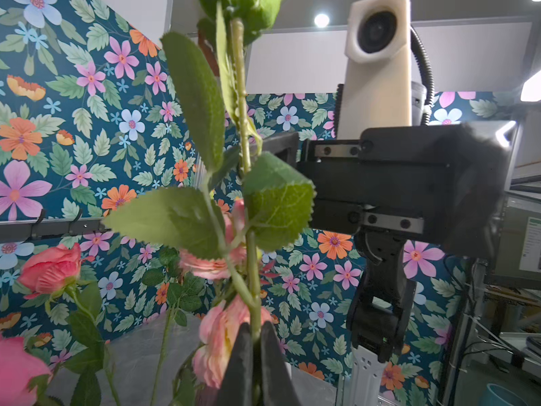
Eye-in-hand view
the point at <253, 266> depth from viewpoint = 0.09 m
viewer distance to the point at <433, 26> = 0.84 m
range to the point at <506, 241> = 0.58 m
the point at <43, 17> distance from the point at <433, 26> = 1.16 m
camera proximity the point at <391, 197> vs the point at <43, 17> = the point at <391, 197>
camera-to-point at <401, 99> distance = 0.16 m
